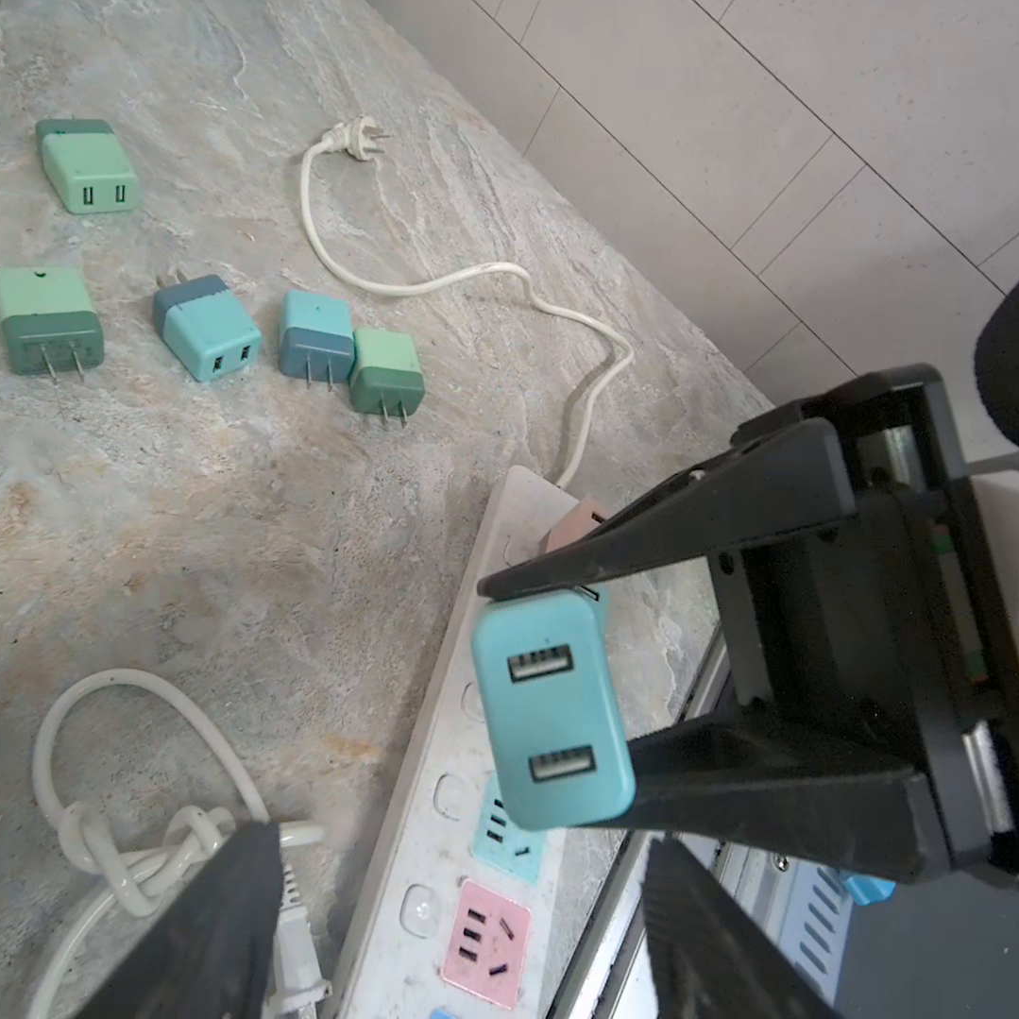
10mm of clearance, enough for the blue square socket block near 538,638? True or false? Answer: False
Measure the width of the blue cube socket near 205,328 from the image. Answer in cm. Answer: 4.5cm
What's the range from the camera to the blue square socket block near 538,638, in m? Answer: 0.126m
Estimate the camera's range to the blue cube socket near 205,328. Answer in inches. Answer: 13.6in
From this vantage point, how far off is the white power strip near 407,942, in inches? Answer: 9.6in
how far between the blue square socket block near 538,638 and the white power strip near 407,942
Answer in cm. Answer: 18.3cm
